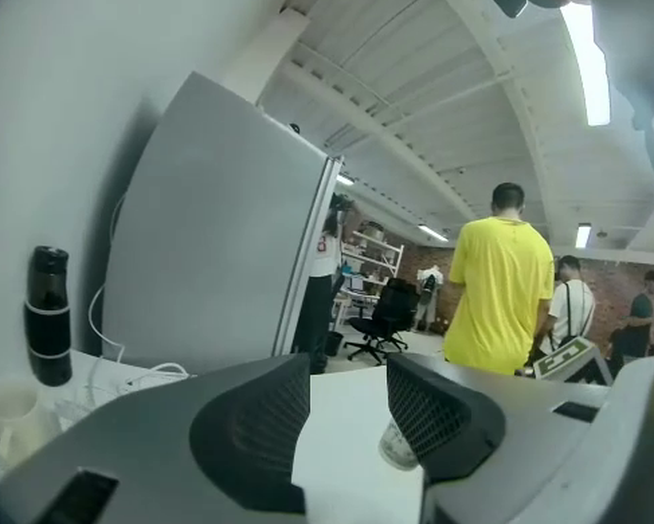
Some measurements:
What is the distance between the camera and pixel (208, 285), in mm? Around 513 mm
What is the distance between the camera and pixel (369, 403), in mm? Around 569 mm
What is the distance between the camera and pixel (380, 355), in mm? Around 2670 mm
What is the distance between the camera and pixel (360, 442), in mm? Around 402 mm
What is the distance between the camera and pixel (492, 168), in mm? Around 2046 mm
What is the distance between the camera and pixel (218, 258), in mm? Around 516 mm
